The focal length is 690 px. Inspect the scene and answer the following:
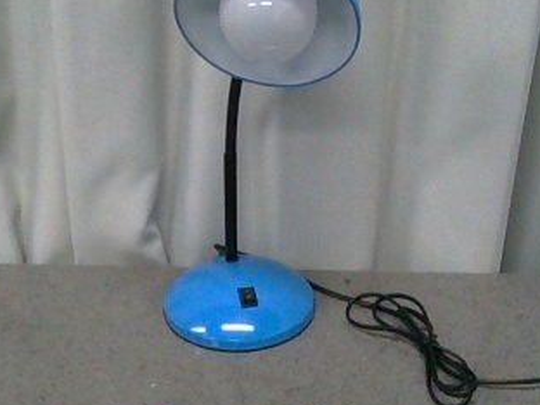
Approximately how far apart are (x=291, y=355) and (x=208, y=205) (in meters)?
0.186

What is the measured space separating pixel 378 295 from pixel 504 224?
15.5 cm

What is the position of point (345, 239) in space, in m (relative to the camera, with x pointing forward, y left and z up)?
(0.701, -0.076, -0.039)

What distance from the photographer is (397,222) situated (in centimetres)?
69.8

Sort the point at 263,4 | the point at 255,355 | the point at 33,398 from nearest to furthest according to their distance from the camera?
1. the point at 263,4
2. the point at 33,398
3. the point at 255,355

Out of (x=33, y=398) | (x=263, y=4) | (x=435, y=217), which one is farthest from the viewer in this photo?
(x=435, y=217)

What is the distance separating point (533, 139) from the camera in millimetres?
672

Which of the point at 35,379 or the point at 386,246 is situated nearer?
the point at 35,379

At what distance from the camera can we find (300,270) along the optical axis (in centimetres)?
71.0

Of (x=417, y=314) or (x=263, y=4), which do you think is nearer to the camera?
(x=263, y=4)

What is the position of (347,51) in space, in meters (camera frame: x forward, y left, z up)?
(0.456, -0.049, 0.096)

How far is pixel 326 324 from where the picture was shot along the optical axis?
619mm

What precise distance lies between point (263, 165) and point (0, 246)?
0.300m

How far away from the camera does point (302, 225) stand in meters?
0.693

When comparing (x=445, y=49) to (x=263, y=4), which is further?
(x=445, y=49)

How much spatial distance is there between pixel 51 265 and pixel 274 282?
251 mm

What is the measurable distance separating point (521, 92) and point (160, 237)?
0.371 meters

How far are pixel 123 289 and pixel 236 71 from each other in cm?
28.8

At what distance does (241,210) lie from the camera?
68.4cm

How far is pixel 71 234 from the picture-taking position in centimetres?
70.4

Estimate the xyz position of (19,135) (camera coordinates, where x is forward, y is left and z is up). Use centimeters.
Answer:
(69.6, 25.1, 6.6)

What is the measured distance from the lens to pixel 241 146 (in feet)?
2.148

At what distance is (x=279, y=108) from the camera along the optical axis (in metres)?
0.641
